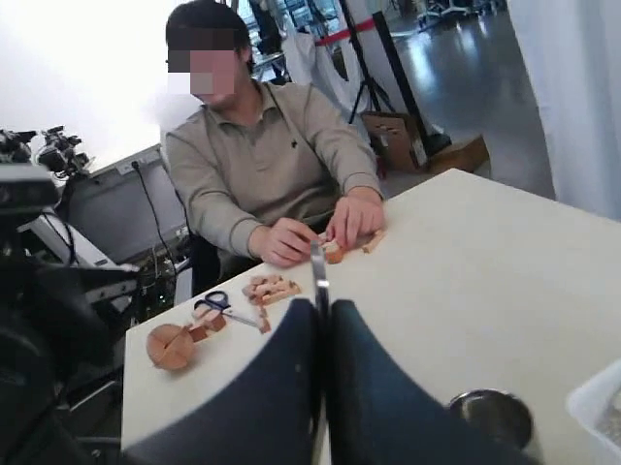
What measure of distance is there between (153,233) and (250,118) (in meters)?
1.613

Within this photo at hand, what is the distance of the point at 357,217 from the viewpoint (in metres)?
0.808

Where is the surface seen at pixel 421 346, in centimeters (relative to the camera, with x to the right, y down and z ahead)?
(13.1, 15.7, 56.2)

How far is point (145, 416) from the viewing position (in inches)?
24.46

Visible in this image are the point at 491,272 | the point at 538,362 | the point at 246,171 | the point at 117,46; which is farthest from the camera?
the point at 117,46

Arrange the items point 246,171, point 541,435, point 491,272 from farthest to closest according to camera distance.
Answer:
point 246,171, point 491,272, point 541,435

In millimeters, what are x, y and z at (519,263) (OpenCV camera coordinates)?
(276, 68, 633)

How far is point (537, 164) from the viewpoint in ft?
7.885

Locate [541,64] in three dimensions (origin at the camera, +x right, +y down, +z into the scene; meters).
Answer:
(0.486, -0.310, 1.010)

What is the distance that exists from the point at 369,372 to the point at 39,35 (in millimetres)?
2598

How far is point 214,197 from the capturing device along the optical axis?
3.381 feet

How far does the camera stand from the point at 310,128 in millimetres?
1096

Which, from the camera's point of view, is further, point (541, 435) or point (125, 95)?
point (125, 95)

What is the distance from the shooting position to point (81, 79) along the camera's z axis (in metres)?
2.313

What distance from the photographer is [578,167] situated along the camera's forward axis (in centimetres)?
102.0

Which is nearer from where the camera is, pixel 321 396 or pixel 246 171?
pixel 321 396

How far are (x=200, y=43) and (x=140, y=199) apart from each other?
5.378ft

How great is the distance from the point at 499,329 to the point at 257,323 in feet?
1.112

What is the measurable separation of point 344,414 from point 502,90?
3.875m

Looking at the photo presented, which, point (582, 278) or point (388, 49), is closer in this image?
point (582, 278)

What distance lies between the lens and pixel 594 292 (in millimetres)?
546

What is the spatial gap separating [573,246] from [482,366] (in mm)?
235

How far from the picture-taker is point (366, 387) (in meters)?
0.076
